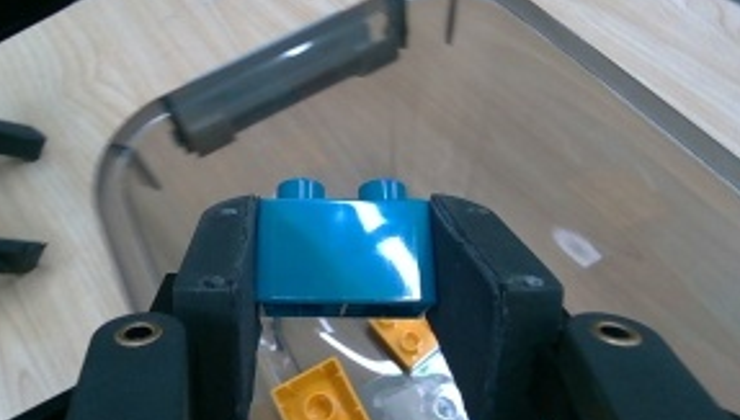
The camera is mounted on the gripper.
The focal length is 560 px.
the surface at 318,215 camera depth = 10 cm
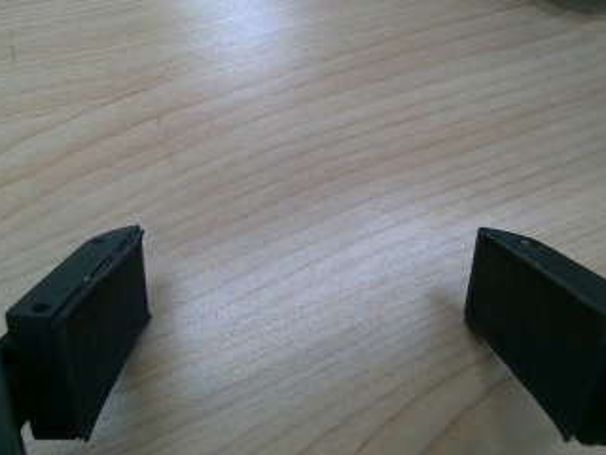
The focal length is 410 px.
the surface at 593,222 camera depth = 12 cm
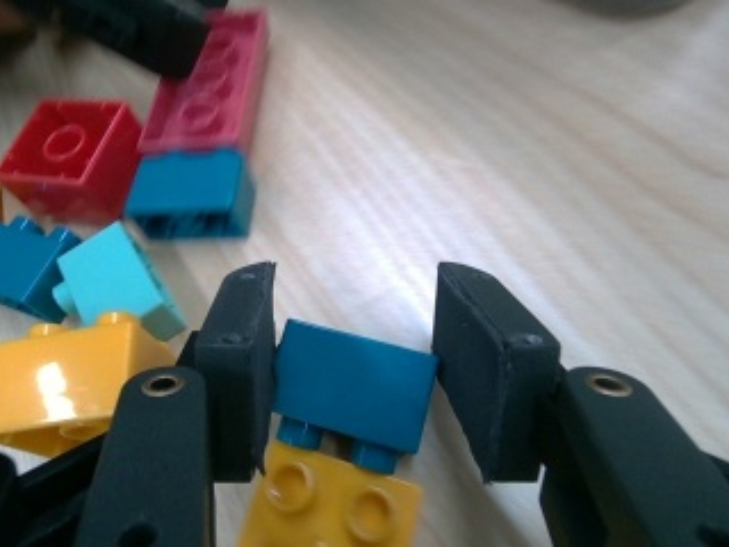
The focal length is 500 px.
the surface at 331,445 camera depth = 9 cm
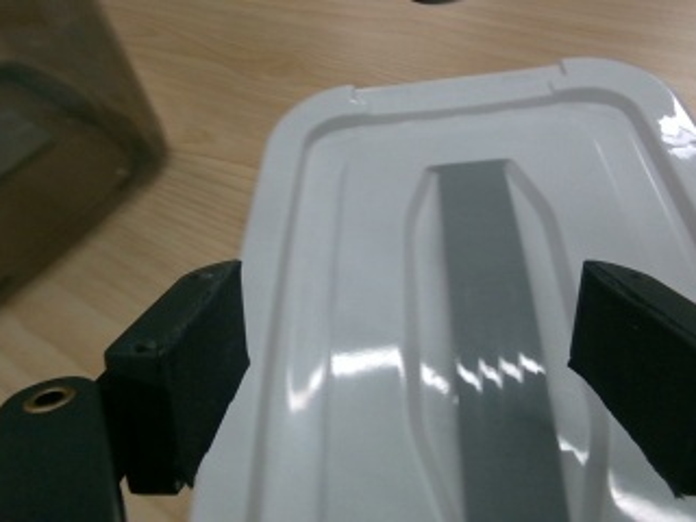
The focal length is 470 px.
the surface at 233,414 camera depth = 14 cm
